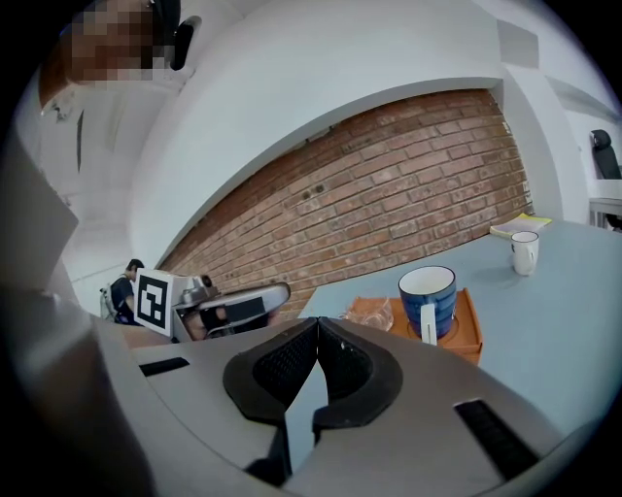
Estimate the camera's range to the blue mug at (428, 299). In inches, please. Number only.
5.6
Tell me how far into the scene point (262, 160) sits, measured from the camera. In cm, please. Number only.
58.4
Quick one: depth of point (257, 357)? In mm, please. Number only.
56
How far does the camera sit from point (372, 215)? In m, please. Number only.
0.583
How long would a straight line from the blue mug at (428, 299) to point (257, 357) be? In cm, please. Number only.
17.8
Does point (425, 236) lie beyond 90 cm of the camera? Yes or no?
No.
